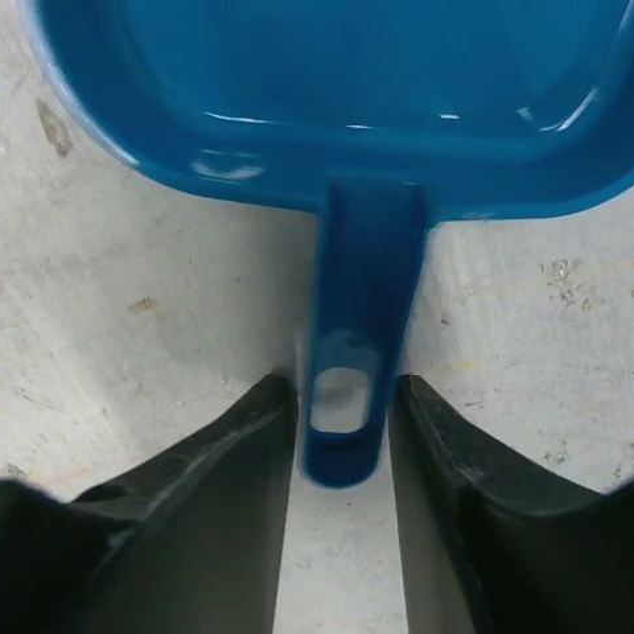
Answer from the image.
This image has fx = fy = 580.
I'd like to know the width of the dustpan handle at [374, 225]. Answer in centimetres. About 2.0 cm.
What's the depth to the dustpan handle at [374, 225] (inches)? About 4.4 in.
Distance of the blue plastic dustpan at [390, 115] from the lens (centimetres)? About 11.8 cm.
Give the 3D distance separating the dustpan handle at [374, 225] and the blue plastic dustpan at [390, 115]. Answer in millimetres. About 25 mm.
